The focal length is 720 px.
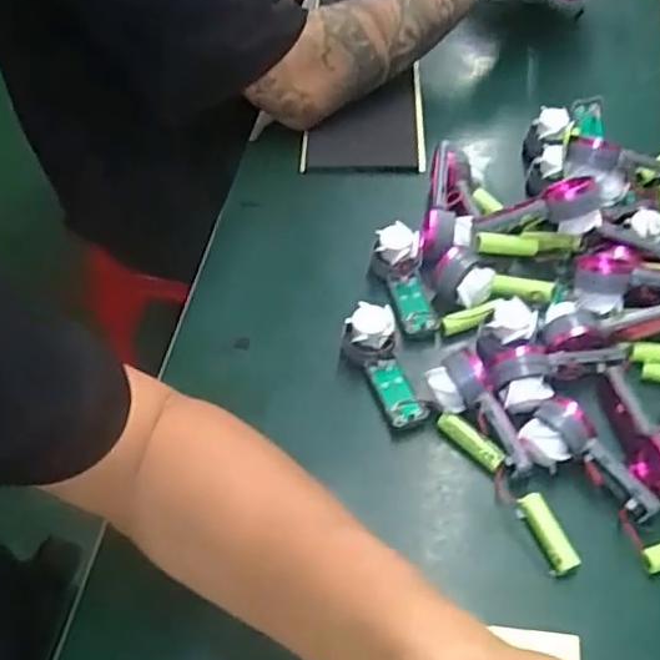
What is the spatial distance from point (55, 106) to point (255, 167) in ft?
1.016

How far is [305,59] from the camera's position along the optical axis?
62.1 centimetres

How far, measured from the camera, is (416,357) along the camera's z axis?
529 millimetres

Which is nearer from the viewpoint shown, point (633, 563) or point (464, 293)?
point (633, 563)

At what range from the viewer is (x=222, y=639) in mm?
380

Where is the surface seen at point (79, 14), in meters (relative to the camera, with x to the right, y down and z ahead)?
(-0.213, -0.270, 0.651)

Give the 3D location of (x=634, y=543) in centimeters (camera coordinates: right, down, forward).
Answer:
(18.1, 12.7, 40.9)

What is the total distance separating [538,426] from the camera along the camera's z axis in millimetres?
439

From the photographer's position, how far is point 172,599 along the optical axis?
15.07 inches

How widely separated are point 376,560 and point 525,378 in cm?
23.5

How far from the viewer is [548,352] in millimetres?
470

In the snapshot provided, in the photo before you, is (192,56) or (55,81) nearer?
(192,56)

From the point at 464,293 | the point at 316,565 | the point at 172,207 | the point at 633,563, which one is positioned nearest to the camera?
the point at 316,565

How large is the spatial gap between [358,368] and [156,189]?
0.485 m

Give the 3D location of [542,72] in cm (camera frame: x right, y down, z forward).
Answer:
(22.5, -26.9, 75.6)

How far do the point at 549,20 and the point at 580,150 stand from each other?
355mm

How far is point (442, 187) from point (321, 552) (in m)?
0.362

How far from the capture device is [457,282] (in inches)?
20.29

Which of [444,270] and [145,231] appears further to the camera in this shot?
[145,231]

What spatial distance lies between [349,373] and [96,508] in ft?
0.622

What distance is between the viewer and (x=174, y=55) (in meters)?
0.645

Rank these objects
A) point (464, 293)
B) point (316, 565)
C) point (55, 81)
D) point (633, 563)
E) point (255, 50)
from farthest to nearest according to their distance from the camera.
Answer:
1. point (55, 81)
2. point (255, 50)
3. point (464, 293)
4. point (633, 563)
5. point (316, 565)

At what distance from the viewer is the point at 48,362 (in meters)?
0.293
